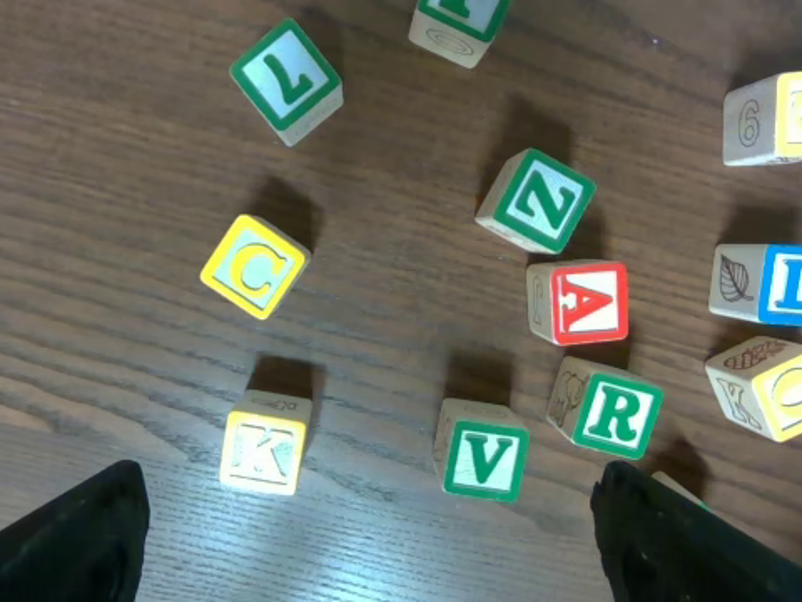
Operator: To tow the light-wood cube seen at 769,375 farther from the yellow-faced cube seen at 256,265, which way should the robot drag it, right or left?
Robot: right
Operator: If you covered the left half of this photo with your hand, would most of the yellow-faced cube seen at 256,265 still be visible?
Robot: no
